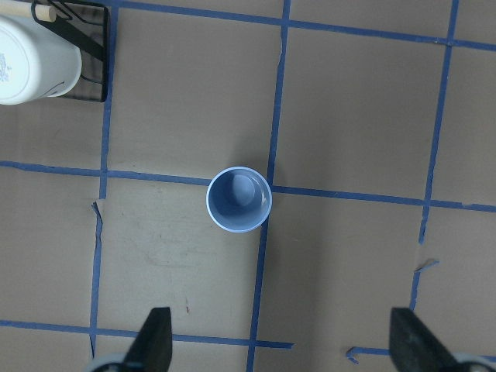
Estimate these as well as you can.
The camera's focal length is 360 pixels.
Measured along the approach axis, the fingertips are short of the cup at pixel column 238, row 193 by 0.375 m.
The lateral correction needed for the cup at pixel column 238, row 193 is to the left.
